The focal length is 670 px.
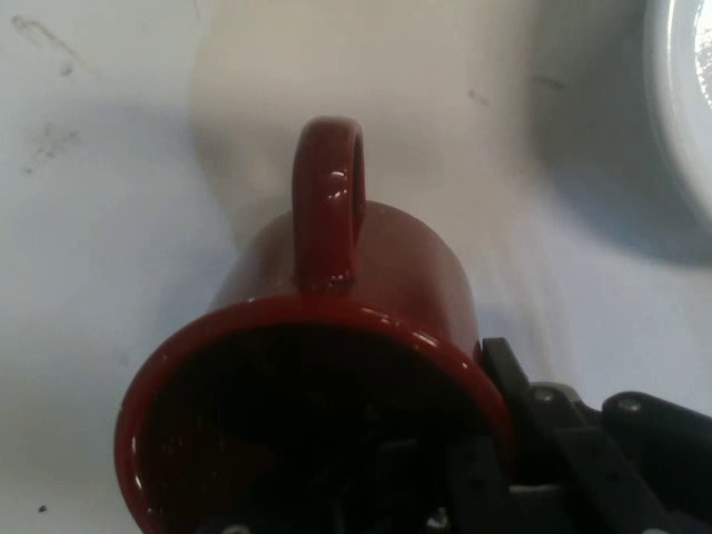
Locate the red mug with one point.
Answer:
(324,389)

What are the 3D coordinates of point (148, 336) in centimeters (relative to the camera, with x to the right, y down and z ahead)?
(-8.2, 2.8, 26.6)

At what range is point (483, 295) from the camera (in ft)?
0.817

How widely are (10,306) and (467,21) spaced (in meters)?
0.204

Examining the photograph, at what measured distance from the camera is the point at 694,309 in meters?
0.243

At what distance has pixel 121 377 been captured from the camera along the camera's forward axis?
272 mm

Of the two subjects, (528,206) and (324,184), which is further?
(528,206)

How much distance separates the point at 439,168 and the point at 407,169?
1.1 centimetres

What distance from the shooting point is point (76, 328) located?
26.8 centimetres

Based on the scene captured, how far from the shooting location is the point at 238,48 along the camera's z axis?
237 millimetres

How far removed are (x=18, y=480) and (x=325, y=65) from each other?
216 mm

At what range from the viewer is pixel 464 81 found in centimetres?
23.1

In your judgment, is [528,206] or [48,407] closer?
[528,206]

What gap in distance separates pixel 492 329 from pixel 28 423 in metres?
0.193

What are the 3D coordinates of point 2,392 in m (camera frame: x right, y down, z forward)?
(-0.146, 0.052, 0.279)

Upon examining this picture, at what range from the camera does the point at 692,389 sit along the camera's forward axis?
251 mm

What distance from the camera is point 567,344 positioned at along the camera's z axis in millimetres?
251

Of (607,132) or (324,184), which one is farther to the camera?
(607,132)
